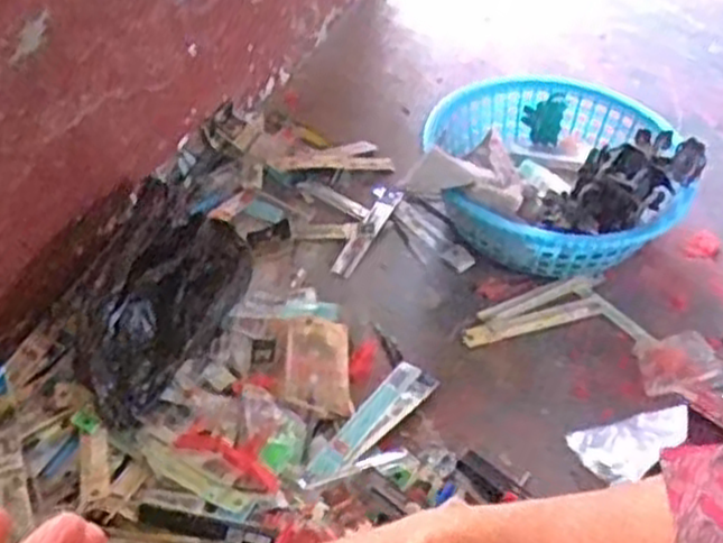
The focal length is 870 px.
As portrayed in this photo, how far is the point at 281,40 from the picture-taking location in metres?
1.316

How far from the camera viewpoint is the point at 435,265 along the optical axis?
3.550 feet

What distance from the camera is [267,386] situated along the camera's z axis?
0.907 meters

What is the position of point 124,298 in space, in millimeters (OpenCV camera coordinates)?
(-245, 28, 906)

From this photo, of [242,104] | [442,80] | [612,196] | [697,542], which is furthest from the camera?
[442,80]

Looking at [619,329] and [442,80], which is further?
[442,80]

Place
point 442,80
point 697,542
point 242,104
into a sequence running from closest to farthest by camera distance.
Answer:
point 697,542, point 242,104, point 442,80

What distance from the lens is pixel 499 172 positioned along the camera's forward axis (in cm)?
102.8

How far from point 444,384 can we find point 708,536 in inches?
26.20

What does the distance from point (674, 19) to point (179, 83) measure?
926mm

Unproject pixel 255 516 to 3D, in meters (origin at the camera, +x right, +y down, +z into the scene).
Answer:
(-0.096, 0.221, 0.789)

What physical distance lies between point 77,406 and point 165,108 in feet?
1.294

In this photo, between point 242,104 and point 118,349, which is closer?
point 118,349

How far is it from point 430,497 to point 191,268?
366 mm

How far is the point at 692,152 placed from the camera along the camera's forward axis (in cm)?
106.1

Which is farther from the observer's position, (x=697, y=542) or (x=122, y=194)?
(x=122, y=194)

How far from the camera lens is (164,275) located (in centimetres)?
95.2

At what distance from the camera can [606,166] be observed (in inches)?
39.42

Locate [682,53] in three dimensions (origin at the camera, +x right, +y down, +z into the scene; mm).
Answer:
(531, -361, 1448)

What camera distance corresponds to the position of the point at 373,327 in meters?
1.006

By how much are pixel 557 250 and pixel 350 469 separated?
1.141ft

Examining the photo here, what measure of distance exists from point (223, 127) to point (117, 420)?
0.478 m

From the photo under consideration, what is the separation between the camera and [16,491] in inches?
30.38
